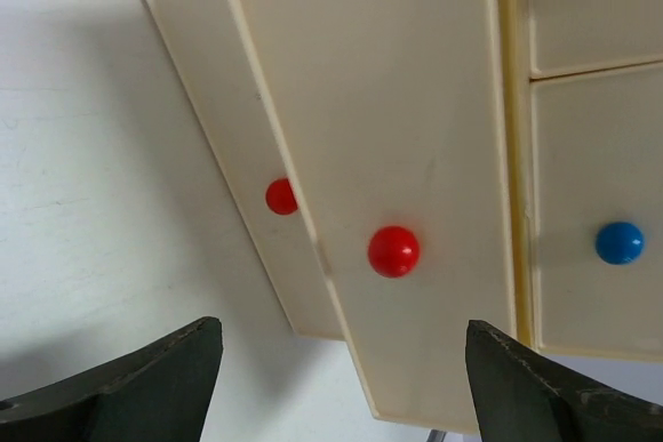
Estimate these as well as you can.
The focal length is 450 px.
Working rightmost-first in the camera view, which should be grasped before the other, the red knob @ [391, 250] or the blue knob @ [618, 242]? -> the blue knob
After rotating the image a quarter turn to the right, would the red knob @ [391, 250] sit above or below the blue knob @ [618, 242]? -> above
